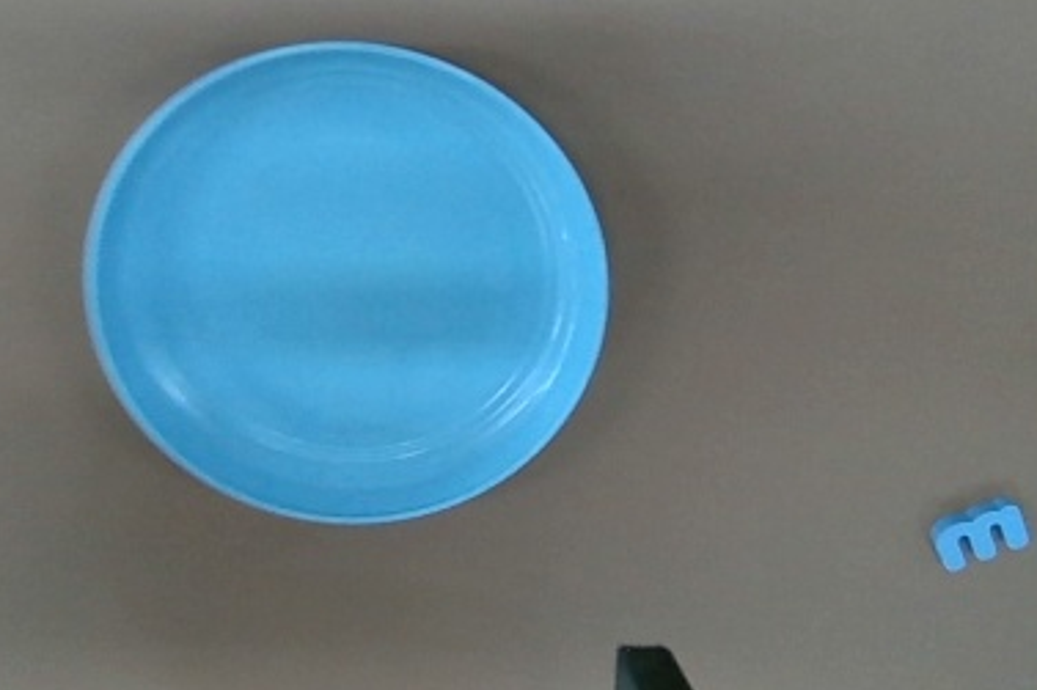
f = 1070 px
Question: Does the blue plate surpass 11cm in width? Reply YES or NO.
Answer: YES.

Question: Need depth of the blue plate from the camera. Round it.
Answer: 42cm.

